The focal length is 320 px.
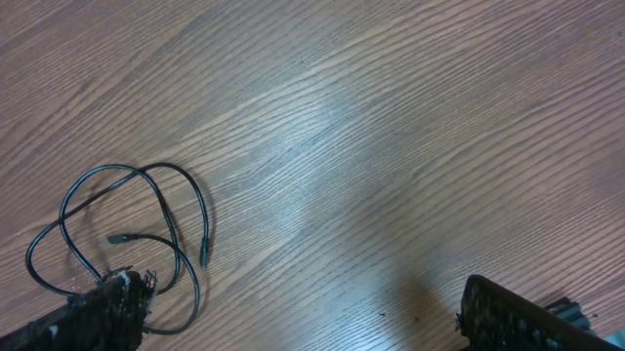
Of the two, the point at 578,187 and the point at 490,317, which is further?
the point at 578,187

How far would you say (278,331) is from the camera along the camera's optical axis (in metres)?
0.37

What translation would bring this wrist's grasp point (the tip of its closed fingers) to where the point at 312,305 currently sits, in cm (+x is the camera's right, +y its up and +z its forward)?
(0.3, -11.8, 27.2)

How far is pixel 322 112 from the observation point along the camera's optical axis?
0.37 metres

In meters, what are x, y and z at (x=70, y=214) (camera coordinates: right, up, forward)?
(-0.292, -0.050, 0.383)

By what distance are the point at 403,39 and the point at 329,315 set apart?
0.33m

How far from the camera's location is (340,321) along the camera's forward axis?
0.36m

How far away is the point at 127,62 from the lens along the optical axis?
38.1 centimetres

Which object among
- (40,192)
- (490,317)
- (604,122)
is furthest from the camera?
(40,192)

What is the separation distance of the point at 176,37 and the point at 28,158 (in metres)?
0.24

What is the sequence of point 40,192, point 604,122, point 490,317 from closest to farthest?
point 490,317
point 604,122
point 40,192

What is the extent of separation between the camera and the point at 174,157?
1.236 ft

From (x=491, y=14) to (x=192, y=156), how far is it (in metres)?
0.38

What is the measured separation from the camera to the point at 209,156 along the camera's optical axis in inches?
14.73

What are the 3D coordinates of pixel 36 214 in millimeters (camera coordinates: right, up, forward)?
(-337, -51, 387)

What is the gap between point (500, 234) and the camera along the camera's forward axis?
1.163 feet

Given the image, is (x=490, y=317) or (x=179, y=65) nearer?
(x=490, y=317)

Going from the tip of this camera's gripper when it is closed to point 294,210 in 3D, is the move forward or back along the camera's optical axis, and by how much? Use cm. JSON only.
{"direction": "forward", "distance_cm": 27.3}

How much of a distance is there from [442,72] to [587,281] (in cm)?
28.3

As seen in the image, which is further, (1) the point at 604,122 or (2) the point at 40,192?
(2) the point at 40,192

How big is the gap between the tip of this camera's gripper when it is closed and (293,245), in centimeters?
27.8

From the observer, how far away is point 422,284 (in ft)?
1.18

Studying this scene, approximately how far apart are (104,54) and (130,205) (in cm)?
18.7

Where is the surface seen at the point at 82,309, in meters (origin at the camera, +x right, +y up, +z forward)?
(-0.049, -0.029, 0.067)

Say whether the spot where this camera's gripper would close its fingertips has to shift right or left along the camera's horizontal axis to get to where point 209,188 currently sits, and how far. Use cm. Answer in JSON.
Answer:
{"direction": "left", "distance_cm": 11.8}

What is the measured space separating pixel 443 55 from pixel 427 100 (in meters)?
0.06

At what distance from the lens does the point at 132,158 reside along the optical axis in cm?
38.0
